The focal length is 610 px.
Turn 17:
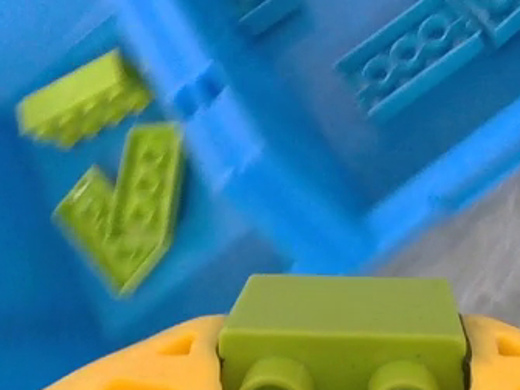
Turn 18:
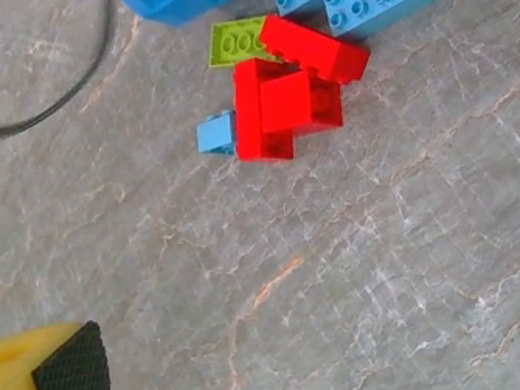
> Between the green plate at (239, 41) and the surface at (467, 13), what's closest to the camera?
surface at (467, 13)
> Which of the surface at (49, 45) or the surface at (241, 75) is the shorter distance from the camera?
surface at (241, 75)
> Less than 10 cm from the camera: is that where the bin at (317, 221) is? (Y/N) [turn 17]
N
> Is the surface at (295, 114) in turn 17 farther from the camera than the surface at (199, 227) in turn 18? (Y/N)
N
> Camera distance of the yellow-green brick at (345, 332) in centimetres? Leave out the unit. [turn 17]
7.7
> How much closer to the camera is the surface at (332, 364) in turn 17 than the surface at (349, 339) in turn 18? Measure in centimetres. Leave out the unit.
29.0
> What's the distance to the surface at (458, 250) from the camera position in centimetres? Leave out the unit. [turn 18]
31.8
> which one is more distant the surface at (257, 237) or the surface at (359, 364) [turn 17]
surface at (257, 237)
